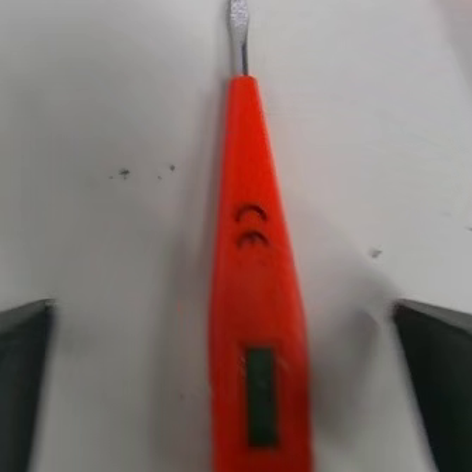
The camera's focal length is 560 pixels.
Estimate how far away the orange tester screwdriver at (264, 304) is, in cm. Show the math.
Actual span ≈ 1.5 cm
Opposite edges: (210, 307), (300, 303)
Span in the image = √((300 − 210)² + (307 − 303)²) = 90 px
Distance from the camera = focal length × actual span / span in the image = 560 × 1.5 / 90 = 9.3 cm
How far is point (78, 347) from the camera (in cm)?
10.2
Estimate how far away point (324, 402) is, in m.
0.102
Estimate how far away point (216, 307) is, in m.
0.096
